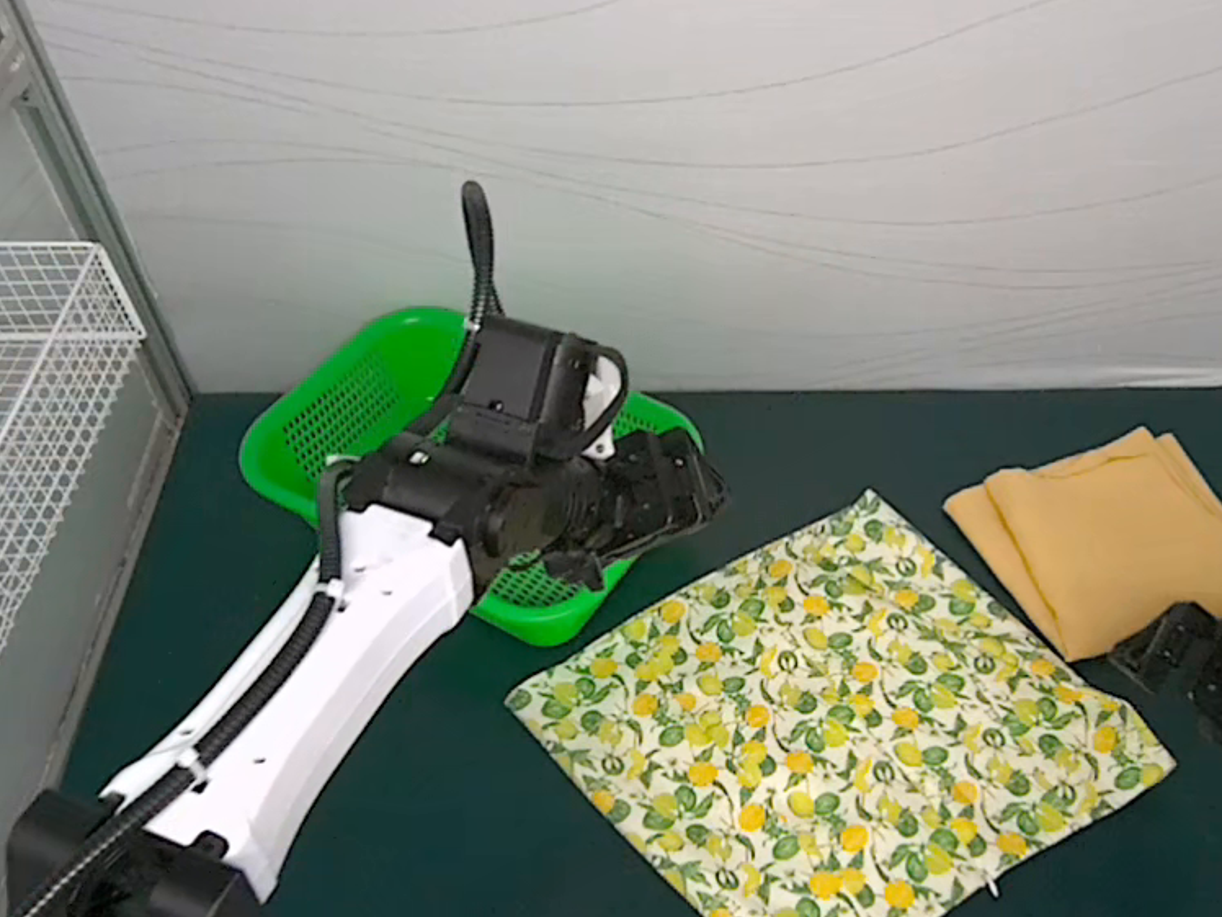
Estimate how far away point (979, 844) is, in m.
0.924
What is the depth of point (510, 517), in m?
0.584
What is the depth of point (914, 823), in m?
0.934
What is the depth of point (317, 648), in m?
0.507
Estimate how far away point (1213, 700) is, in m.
0.800
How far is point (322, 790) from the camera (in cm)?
51.4
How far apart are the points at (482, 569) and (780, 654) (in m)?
0.492
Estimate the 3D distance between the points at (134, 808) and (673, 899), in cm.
51.8
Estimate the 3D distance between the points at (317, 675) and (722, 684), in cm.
54.8
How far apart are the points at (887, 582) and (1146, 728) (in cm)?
24.9
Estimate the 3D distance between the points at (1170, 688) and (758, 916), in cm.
33.5
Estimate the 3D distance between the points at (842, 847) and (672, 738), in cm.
16.4
